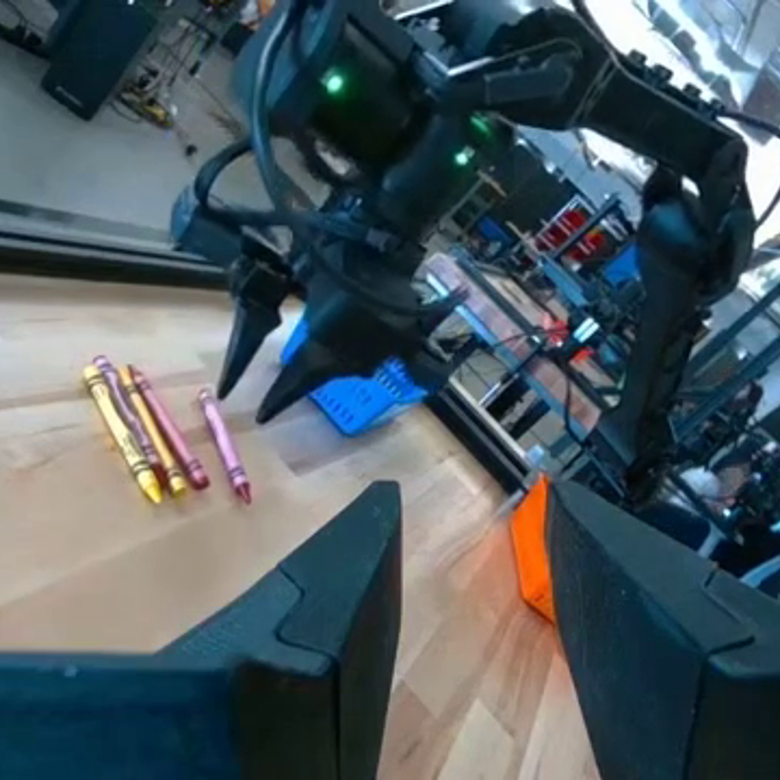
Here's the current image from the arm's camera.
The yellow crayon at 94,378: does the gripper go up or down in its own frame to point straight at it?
In the tool frame, pointing straight at the yellow crayon at 94,378 requires the gripper to move down.
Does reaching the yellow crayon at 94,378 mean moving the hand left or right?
For the yellow crayon at 94,378, it's left.
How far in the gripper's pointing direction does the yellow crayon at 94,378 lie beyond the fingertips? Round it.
27 cm ahead.
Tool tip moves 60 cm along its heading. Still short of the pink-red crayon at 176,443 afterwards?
No
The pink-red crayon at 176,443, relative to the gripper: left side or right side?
I'm going with left.
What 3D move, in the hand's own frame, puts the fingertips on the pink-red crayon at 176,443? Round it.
Move the gripper 15 cm to the left, 10 cm down and 26 cm forward.
